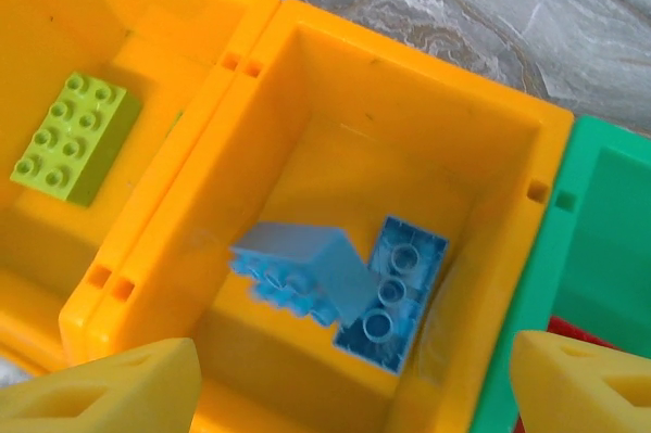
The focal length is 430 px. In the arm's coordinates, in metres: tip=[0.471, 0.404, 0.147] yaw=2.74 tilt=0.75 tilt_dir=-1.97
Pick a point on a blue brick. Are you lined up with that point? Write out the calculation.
Blue brick: at (291, 268)
Spot straight below the gripper: (354, 343)
Error right in the image ~ -0.022 m
Error up in the image ~ 0.027 m
Image right, in the arm's axes = (cos(yaw), sin(yaw)) = (cos(2.74), sin(2.74)) = (-0.920, 0.391)
Image up, in the arm's axes = (-sin(yaw), cos(yaw)) = (-0.391, -0.920)
Move = error right * image right + error up * image up = -0.022 * (-0.920, 0.391) + 0.027 * (-0.391, -0.920) = (0.010, -0.033) m
Goal = tip + move = (0.471, 0.404) + (0.010, -0.033) = (0.481, 0.371) m
Distance to move = sqrt(0.010**2 + (-0.033)**2) = 0.034 m
Lined up (within 0.02 m)? 0.034 >= 0.02, so no
